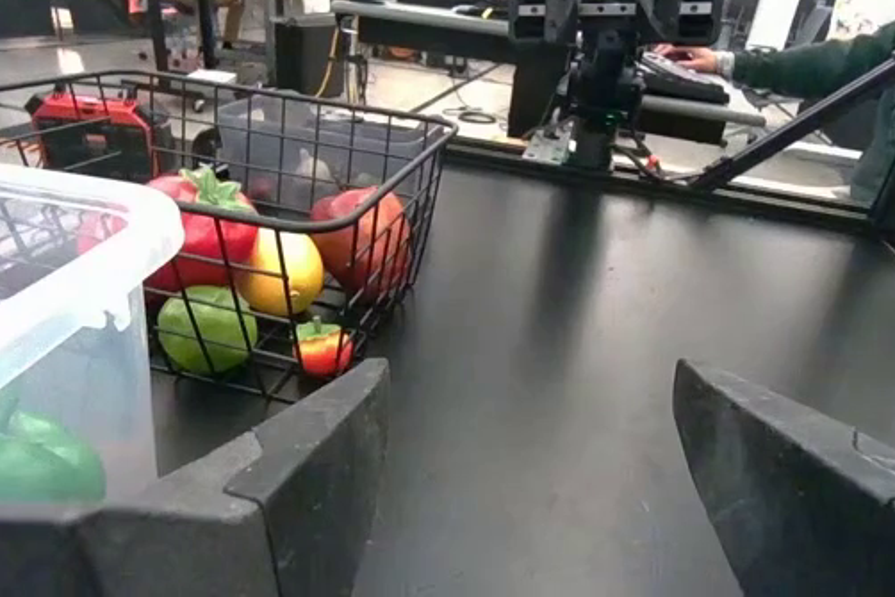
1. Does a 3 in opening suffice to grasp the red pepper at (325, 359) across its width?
yes
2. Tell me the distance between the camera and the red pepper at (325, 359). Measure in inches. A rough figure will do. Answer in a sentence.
The red pepper at (325, 359) sits 13 in from the camera.
